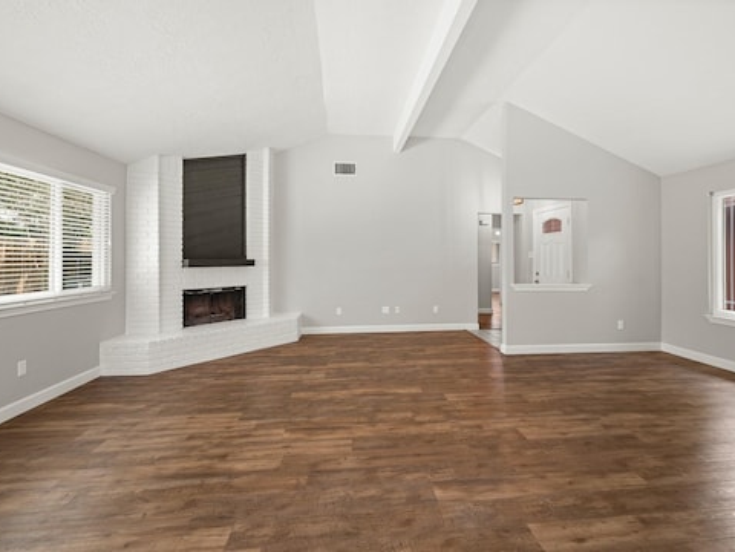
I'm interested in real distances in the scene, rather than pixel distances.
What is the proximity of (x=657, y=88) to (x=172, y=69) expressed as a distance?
4498mm

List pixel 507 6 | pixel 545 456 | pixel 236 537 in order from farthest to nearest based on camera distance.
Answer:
pixel 507 6 > pixel 545 456 > pixel 236 537

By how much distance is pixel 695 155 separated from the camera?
4.14 metres

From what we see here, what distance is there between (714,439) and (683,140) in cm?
329

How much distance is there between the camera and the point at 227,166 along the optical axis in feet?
18.4

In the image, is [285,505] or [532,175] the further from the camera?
[532,175]

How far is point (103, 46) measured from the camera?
281cm

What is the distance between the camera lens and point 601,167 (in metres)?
4.83

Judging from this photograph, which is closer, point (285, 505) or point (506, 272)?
point (285, 505)

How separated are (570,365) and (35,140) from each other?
575cm

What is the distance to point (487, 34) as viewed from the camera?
3293mm

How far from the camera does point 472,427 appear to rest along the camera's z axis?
8.96 ft

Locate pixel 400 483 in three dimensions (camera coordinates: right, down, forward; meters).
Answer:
(0.19, 1.15, 2.07)

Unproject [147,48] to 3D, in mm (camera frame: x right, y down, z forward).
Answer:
(-1674, -1750, 3009)

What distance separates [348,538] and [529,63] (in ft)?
14.7

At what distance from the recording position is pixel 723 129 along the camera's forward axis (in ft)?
11.6

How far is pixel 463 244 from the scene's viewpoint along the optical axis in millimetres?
6515

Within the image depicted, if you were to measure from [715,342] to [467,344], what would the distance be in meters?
2.97

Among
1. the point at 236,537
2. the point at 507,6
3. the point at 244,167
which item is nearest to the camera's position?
the point at 236,537

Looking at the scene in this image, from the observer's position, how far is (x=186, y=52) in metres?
3.23

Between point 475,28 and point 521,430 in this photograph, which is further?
point 475,28

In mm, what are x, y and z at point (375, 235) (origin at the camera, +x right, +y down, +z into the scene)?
(175, -699, 6446)

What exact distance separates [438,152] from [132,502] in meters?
6.12
